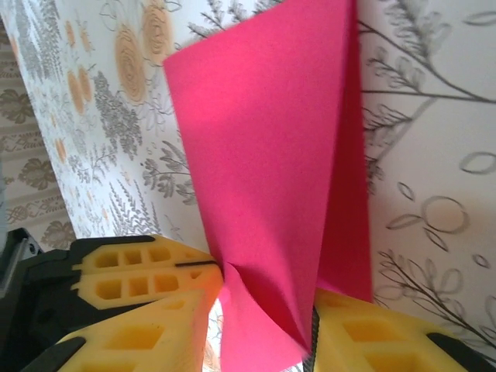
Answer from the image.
Let me know the depth of the pink paper seen at (x=257, y=88). Measure in cm.
9.8
Estimate the sideways and vertical offset of the pink paper seen at (x=257, y=88) from the gripper's line of sight. Measure in cm. Positive means left and down.
(-0.1, -5.9)
